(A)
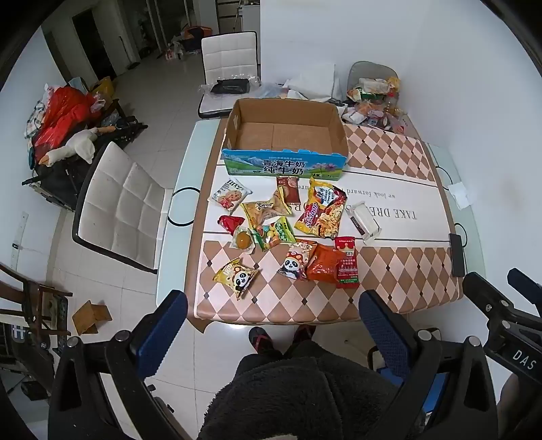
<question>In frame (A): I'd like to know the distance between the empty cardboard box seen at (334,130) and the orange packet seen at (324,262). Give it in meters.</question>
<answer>0.442 m</answer>
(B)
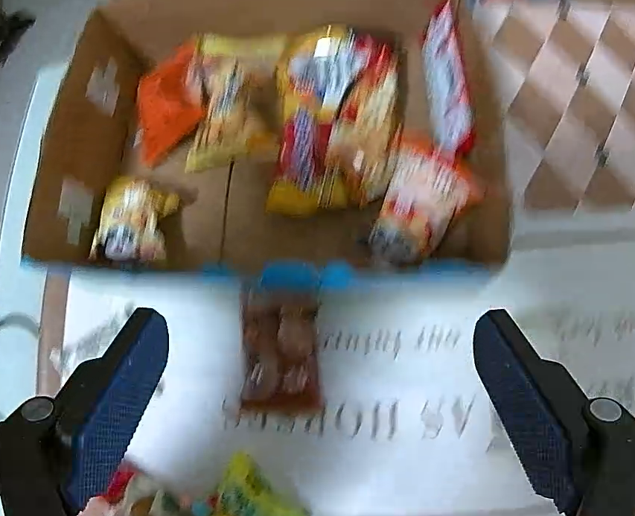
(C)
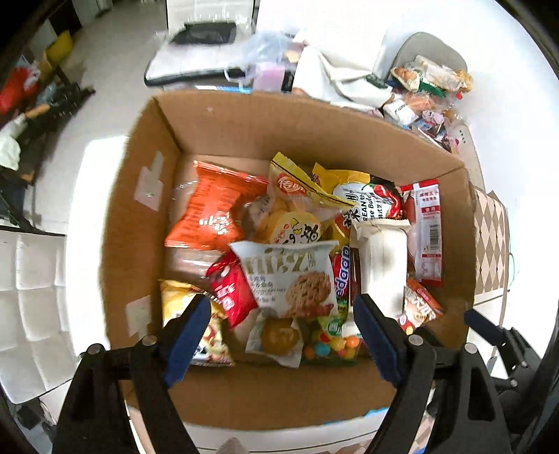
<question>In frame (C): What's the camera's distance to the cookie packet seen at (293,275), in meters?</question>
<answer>0.167 m</answer>
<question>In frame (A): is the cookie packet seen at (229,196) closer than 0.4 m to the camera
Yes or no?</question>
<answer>no</answer>
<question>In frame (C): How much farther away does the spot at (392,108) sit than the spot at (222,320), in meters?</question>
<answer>0.436 m</answer>
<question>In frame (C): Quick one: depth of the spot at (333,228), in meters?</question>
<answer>0.209 m</answer>
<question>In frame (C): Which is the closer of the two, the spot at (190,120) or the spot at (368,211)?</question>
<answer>the spot at (190,120)</answer>
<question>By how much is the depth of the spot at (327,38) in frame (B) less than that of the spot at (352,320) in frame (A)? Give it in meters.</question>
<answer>0.093 m</answer>
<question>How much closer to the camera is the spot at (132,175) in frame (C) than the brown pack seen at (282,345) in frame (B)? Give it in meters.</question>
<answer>0.224 m</answer>
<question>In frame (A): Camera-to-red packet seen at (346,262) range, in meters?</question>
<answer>0.496 m</answer>
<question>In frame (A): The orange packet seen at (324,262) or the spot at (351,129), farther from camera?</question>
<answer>the spot at (351,129)</answer>
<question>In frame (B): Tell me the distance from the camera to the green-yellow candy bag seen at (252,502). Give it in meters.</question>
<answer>0.318 m</answer>
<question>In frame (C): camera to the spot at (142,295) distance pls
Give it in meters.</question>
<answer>0.160 m</answer>
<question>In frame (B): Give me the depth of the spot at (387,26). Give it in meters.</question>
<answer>0.378 m</answer>
